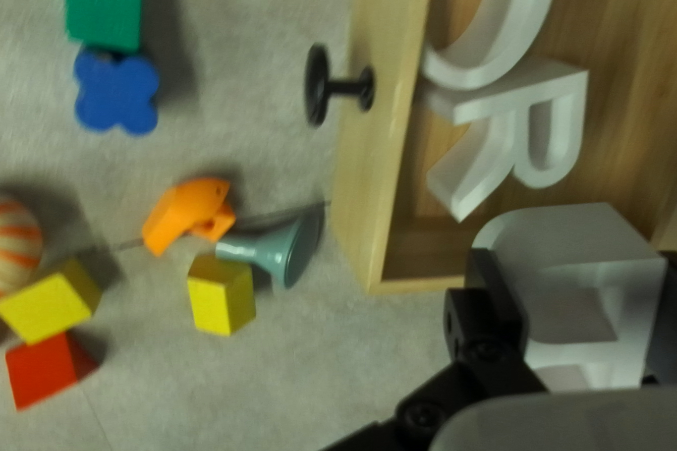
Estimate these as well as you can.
The breadth of the yellow block is about 4.0 centimetres.
Between the black knob near (317, 86) and the orange toy near (188, 213), the distance is 14.2 centimetres.
Going straight from the white block letter near (586, 268) to the curved white letter near (486, 50) covers 11.9 centimetres.
Weighing the curved white letter near (486, 50) against the white block letter near (586, 268) for camera distance, the nearer is the white block letter.
